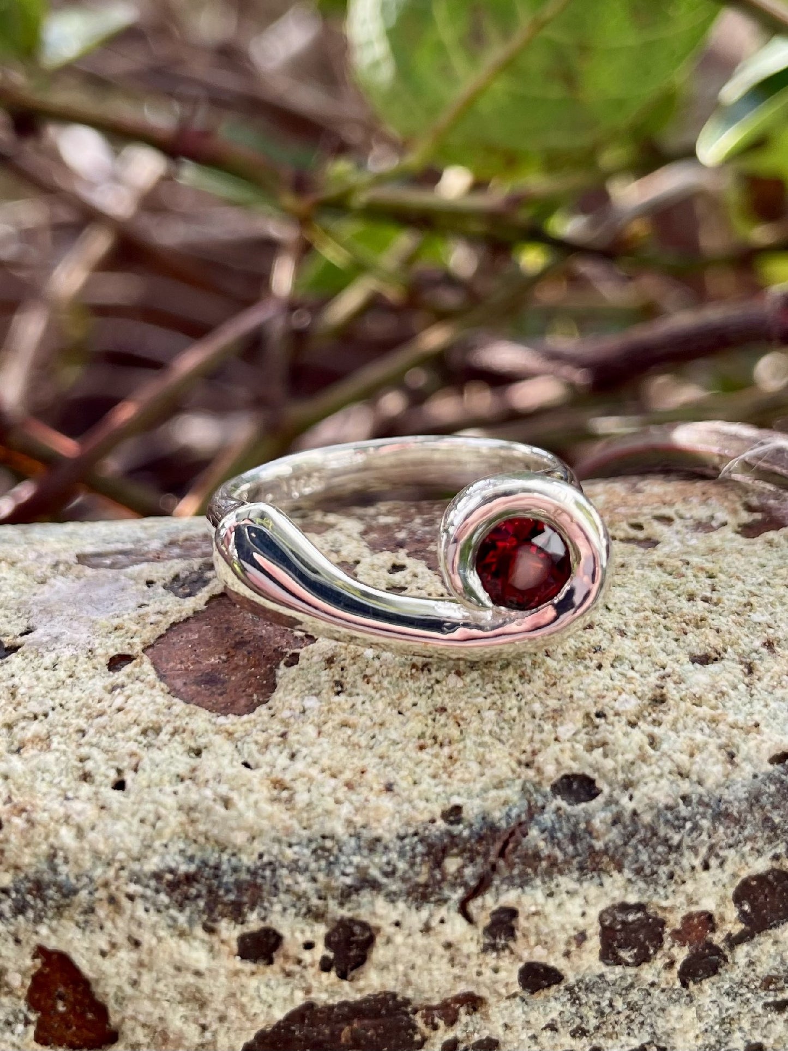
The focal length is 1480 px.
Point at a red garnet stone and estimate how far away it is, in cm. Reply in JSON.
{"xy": [523, 563], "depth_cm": 7.9}
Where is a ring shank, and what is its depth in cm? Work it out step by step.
Location: (380, 470)
Edge pixels: (216, 492), (557, 457)
Size in the image = sqrt((557 - 216)^2 + (492 - 457)^2) = 343 px
Real size ≈ 2.2 cm
Distance = focal length * real size / size in the image = 1480 * 2.2 / 343 = 9.5 cm
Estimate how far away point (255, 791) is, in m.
0.072
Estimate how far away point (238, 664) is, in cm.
7.9
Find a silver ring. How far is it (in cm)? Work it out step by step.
Location: (479, 546)
Edge pixels: (215, 536), (608, 555)
Size in the image = sqrt((608 - 215)^2 + (555 - 536)^2) = 393 px
Real size ≈ 2.0 cm
Distance = focal length * real size / size in the image = 1480 * 2.0 / 393 = 7.5 cm
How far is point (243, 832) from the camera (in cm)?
7.1
